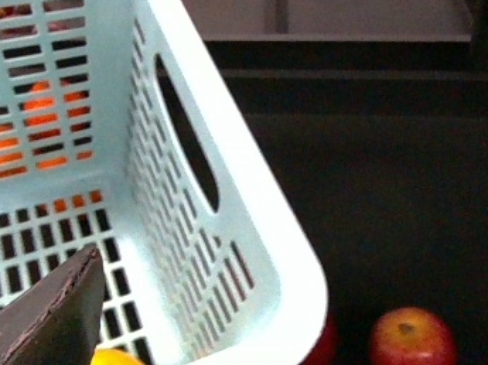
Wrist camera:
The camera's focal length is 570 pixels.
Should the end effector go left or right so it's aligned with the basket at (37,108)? left
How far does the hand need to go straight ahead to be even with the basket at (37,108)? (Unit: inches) 11.0 inches
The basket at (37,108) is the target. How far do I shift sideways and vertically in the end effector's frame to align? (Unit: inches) left: 7.3 inches, then down: 4.2 inches
